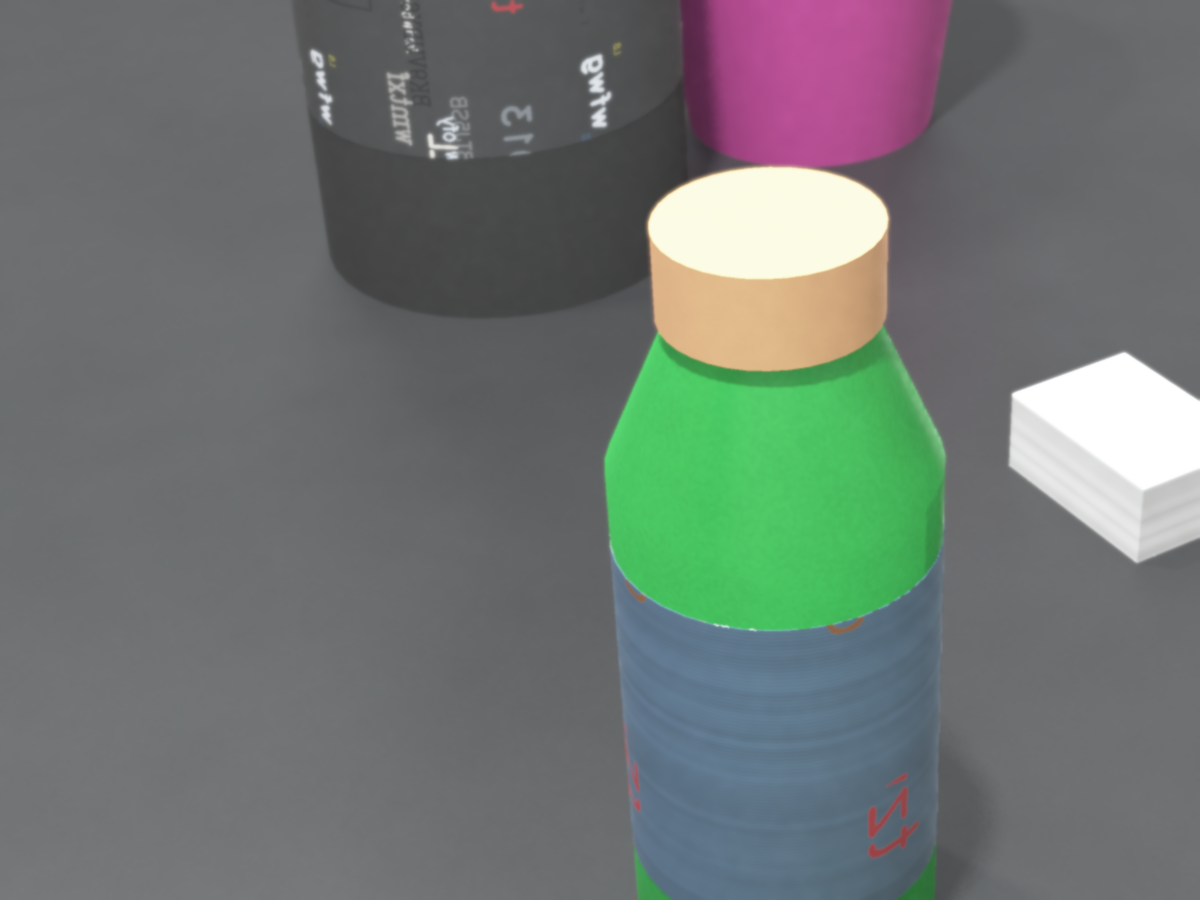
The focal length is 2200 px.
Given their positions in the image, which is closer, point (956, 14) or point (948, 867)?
point (948, 867)

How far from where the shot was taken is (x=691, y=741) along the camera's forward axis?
0.300 m

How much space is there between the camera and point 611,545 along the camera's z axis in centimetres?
30.1

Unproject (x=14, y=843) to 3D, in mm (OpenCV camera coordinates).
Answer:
(-97, 65, 363)

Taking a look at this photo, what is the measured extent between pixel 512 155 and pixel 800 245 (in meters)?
0.213

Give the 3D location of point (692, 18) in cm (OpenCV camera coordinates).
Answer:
(2.3, -10.6, 54.0)

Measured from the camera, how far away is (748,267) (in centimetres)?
26.7

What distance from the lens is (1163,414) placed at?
417 mm

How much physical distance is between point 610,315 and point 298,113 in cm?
14.7

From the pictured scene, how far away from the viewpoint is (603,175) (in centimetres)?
48.7

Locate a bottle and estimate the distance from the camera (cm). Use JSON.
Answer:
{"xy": [777, 556], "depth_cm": 27.8}

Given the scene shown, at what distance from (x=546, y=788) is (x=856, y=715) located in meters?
0.086

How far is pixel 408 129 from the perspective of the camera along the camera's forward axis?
476mm

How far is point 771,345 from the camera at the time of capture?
270 mm

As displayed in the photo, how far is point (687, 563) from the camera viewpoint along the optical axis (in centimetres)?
28.3

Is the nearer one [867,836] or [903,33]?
[867,836]

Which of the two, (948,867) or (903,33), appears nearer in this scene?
(948,867)

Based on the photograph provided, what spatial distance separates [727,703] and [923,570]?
0.031 m
